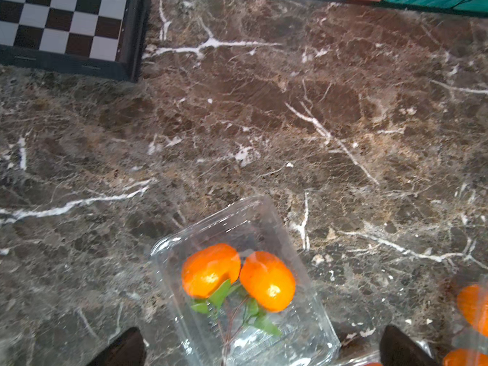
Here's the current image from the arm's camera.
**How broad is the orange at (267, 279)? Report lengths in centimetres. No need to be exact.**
6 cm

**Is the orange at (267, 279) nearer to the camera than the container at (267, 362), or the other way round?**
the orange

